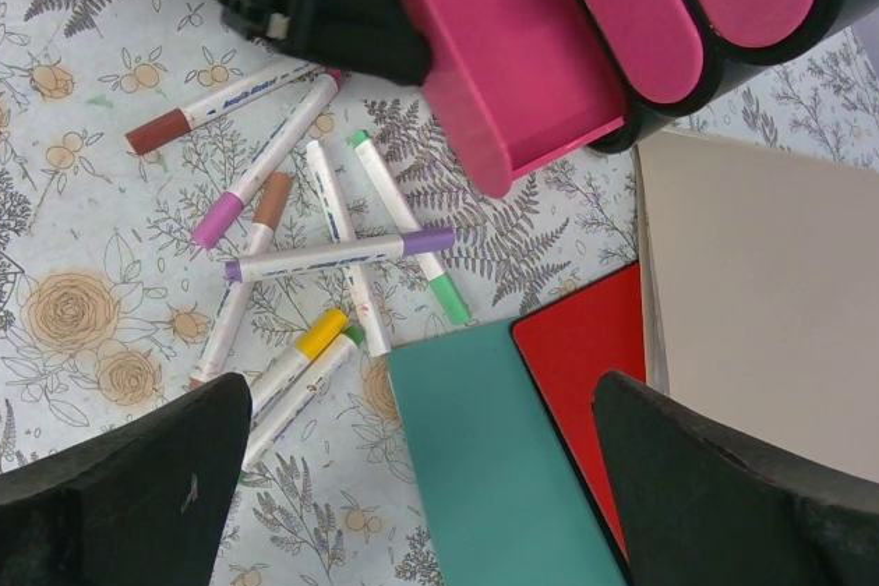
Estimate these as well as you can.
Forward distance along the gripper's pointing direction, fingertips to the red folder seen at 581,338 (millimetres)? The red folder seen at 581,338: 141 millimetres.
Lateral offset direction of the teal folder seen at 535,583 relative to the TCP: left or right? Right, as far as I can tell.
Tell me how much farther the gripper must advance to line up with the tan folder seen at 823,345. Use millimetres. Roughly 155 millimetres.
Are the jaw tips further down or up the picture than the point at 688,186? The jaw tips are further down in the picture.
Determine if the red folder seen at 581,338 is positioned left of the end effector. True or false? False
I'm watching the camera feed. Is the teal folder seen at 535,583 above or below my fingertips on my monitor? The teal folder seen at 535,583 appears below the fingertips in the photo.
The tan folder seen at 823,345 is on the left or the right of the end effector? Easy: right.
